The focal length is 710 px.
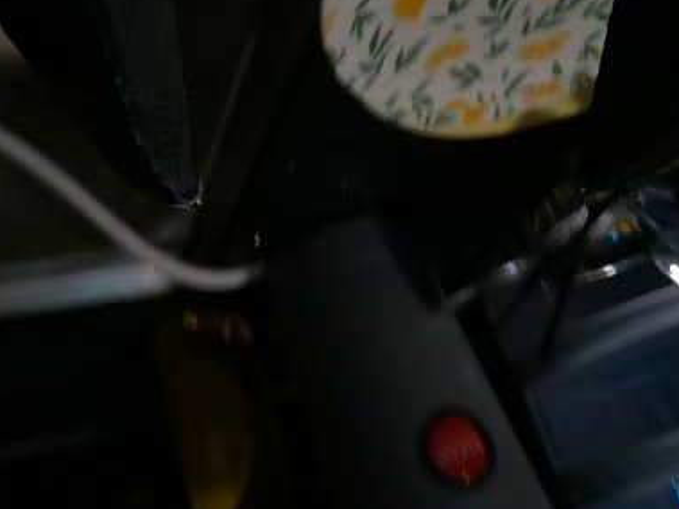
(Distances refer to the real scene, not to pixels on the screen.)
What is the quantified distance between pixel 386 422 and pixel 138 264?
19.5 cm

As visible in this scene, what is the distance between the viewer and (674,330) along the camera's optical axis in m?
0.544

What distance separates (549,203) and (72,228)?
0.990 ft

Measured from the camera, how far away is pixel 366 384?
1.435 feet

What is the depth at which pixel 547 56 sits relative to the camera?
35.5cm

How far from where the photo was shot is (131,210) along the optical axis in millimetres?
476

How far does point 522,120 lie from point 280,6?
0.498 ft

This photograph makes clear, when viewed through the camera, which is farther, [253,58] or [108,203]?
[108,203]

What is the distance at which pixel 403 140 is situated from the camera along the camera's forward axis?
0.404 metres

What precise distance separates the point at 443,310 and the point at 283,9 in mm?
224

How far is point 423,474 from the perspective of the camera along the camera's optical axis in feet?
1.355

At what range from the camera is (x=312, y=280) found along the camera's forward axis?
467 millimetres

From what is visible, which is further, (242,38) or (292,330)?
(292,330)

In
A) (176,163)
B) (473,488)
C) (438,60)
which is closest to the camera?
(176,163)

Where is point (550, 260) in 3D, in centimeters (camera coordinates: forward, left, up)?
(45.9, -13.5, -0.4)

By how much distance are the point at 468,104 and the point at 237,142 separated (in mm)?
126

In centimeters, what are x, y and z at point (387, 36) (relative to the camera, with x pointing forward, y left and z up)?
(31.1, -2.1, 9.4)

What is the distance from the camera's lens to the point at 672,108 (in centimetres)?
8.2

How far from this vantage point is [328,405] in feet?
1.482

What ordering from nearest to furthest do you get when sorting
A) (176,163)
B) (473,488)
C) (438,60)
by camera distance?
(176,163) → (438,60) → (473,488)

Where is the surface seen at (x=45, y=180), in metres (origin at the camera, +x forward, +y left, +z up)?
(0.463, 0.192, 0.048)

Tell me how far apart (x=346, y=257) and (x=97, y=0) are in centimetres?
39.5
